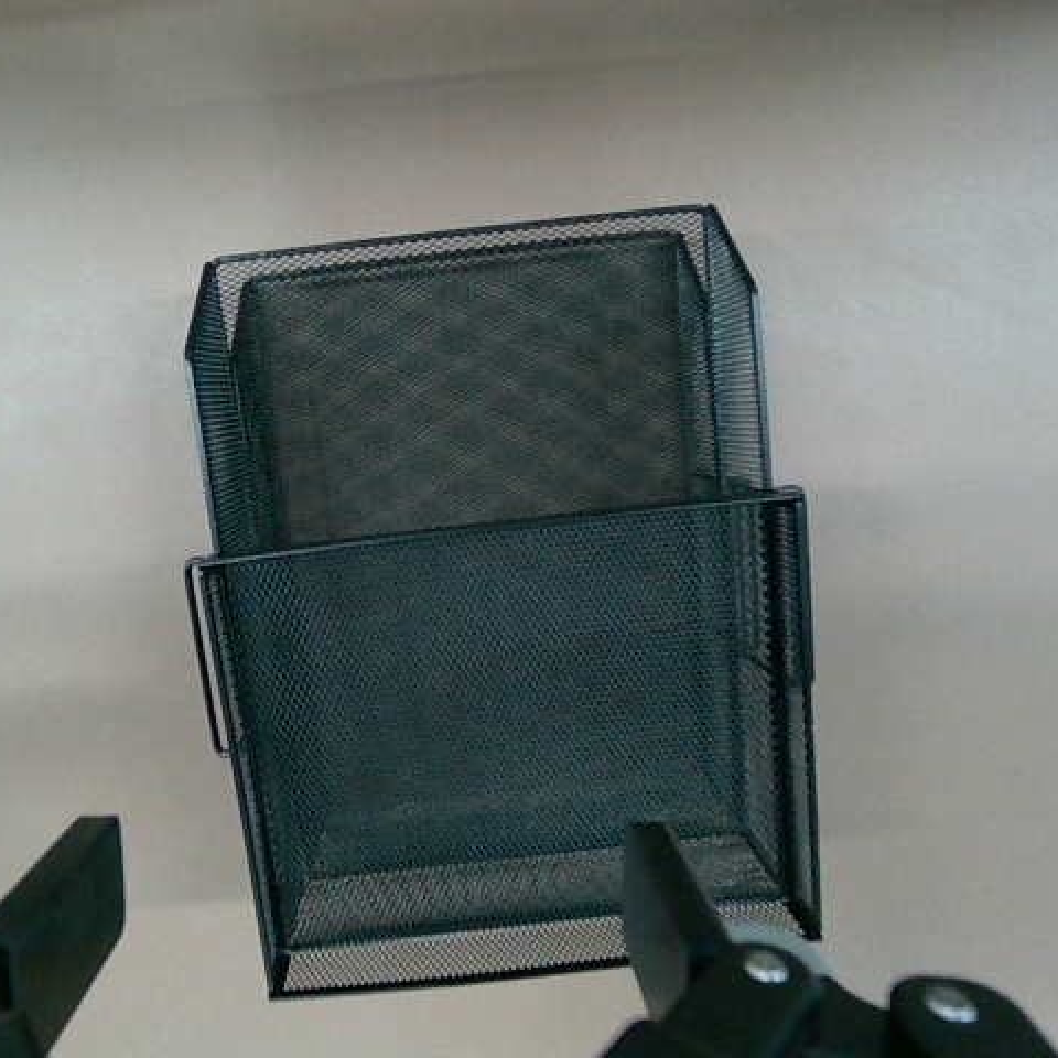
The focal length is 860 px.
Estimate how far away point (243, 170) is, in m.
0.471
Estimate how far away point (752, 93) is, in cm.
46.5
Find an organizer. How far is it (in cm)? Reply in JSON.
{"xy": [424, 739], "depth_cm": 49.6}
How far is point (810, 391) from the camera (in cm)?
48.8
